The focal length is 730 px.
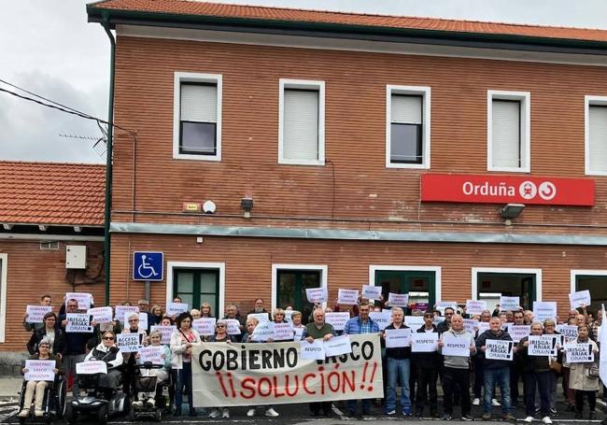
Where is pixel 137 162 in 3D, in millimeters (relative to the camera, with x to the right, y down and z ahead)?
(-3601, -1075, 15930)

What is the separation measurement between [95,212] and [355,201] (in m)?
6.10

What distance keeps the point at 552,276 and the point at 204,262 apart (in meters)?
8.06

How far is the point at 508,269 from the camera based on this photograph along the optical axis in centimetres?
1697

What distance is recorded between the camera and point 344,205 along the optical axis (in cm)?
1656

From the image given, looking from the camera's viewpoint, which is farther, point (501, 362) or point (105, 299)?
point (105, 299)

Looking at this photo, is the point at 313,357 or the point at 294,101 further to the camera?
the point at 294,101

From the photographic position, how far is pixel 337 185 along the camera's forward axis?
1658 cm

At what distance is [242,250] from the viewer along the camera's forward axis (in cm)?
1619

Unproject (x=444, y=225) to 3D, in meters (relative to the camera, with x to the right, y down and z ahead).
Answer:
(3.23, 0.30, 16.83)

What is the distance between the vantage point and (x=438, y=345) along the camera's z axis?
12.3 meters

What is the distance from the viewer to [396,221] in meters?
16.7

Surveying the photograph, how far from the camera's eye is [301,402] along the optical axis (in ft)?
40.3

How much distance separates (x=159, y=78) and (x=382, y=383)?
8208 mm

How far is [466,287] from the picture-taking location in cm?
1684

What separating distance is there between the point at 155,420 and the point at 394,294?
5.63 m

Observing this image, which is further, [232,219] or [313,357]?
[232,219]

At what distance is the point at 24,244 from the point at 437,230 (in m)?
9.45

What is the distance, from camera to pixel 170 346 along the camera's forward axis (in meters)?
12.2

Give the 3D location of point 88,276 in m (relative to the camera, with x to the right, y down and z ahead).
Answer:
(-4.97, 1.49, 16.94)

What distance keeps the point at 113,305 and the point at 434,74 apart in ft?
29.3
